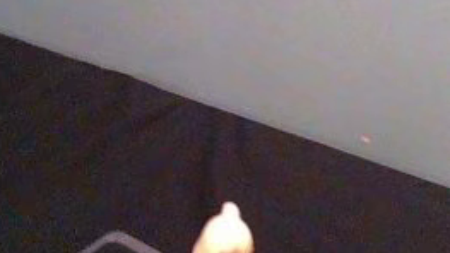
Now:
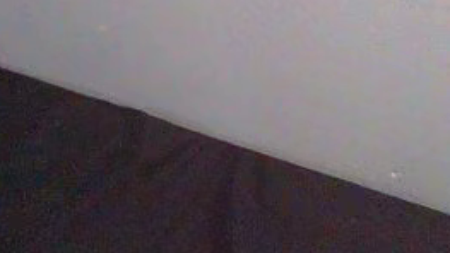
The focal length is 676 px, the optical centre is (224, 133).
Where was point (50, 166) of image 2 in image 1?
[40, 121]
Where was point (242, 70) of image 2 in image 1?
[228, 37]
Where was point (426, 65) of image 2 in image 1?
[401, 35]
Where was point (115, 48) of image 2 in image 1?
[107, 13]
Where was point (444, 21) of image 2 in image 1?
out of view
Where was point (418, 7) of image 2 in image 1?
out of view
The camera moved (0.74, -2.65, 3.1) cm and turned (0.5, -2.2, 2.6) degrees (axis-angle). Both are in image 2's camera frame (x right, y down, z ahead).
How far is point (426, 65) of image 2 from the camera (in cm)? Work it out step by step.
Same point in image 1: (401, 35)
Lens distortion: small
With the camera's turn undone = (401, 35) rotated by (-0.5, 2.2, -2.6) degrees = (424, 31)
Disparity in y = 31 - 65 = -34 px
Pixels from centre = 31 - 133 = -102 px
Depth = (focal length * move down - pixels from centre * move ahead) / disparity = (676 * (-2.65) - (-102) * 3.1) / (-34) = (-1791.4 - (-316.2)) / (-34) = -1475.2 / (-34) = 43.4 cm
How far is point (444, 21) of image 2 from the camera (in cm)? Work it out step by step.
Same point in image 1: out of view, so can't triangulate
Depth by eye: about 40.2 cm
